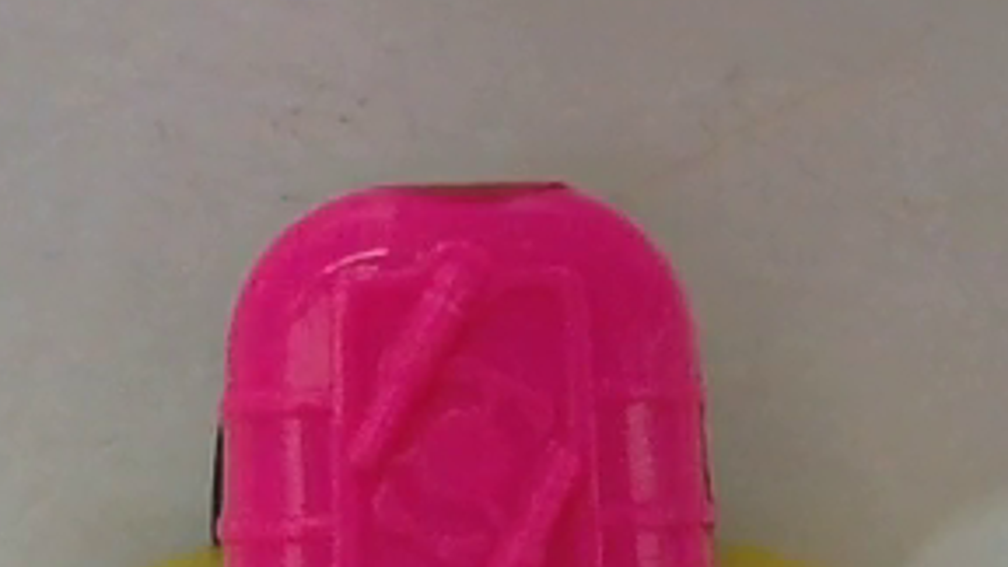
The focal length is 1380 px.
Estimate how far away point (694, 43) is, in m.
0.104
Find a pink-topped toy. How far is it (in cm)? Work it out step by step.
Position in the image: (467, 495)
Endpoints: (224, 483), (706, 468)
Apparent size = √((706 - 224)² + (483 - 468)²) = 482 px
Actual size ≈ 2.4 cm
Distance = focal length × actual size / apparent size = 1380 × 2.4 / 482 = 6.9 cm
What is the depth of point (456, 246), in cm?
7.0
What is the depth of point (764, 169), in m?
0.102
